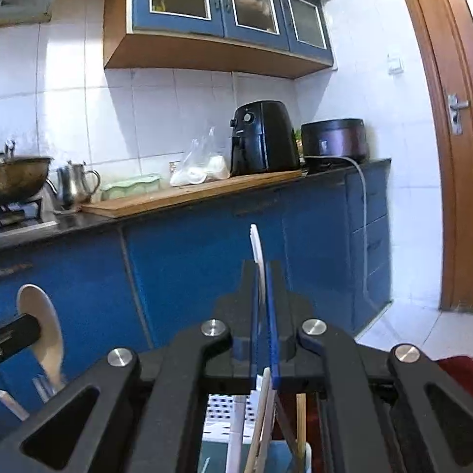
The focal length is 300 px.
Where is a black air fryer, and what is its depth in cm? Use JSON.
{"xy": [262, 141], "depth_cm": 111.5}
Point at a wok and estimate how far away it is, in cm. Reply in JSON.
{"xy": [10, 178], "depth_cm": 52.8}
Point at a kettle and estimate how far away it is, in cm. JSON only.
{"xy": [73, 191], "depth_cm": 84.5}
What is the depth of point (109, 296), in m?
0.560
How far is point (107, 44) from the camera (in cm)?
95.2
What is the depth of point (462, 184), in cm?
113.6
